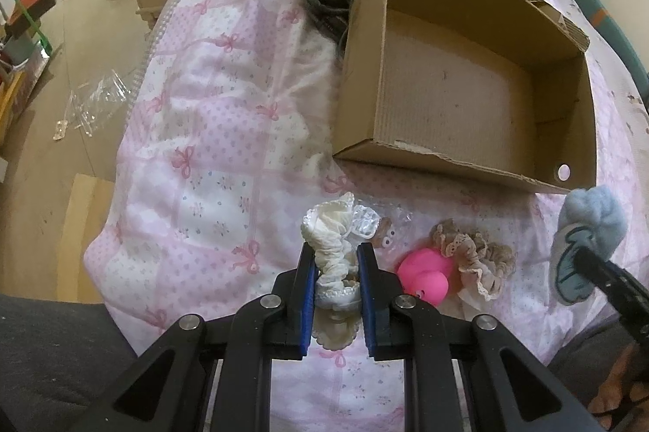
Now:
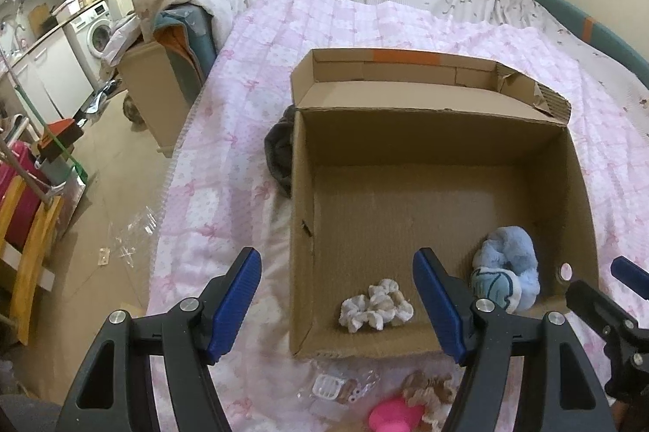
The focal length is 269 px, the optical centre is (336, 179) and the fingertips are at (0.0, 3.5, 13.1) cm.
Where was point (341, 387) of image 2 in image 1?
[378, 223]
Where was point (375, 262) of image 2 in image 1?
[414, 93]
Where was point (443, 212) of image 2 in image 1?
[470, 78]
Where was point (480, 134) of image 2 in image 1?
[518, 21]
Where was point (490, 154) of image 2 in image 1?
[515, 47]
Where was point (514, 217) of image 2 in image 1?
[522, 109]
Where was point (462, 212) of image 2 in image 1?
[484, 84]
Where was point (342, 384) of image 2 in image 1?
[378, 221]
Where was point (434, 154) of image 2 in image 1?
[473, 25]
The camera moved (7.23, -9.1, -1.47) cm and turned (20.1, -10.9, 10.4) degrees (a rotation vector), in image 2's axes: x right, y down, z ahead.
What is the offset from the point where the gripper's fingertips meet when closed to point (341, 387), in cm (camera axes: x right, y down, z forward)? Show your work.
Match in image 1: (378, 223)
Lens distortion: significant, but it mostly cancels in the depth
Without the rotation = (378, 223) rotated by (-20.1, 10.9, -10.4) degrees = (461, 320)
Disparity in x = 461 - 341 = 120 px
Pixels from centre = 461 - 336 = 125 px
Depth = (focal length × move right - pixels from centre × move ahead) / disparity = (269 × 7.23 - 125 × (-1.47)) / 120 = (1944.87 - (-183.75)) / 120 = 2128.62 / 120 = 17.7 cm
Right of the camera ≈ 0.4 cm
Down from the camera ≈ 17.5 cm
From the fingertips = (right, down, depth) - fingertips = (0.4, 17.5, 17.7) - (0.0, 3.5, 13.1) = (0.4, 14.0, 4.6) cm
Is that point where the fingertips would close? no
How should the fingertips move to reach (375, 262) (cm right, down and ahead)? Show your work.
Match in image 1: (414, 93)
Lens distortion: too large to triangulate
Estimated depth ≈ 26.1 cm
Right of the camera ≈ 3.9 cm
Down from the camera ≈ 8.4 cm
From the fingertips = (right, down, depth) - fingertips = (3.9, 8.4, 26.1) - (0.0, 3.5, 13.1) = (3.9, 4.9, 13.0) cm
Is that point where the fingertips would close? no
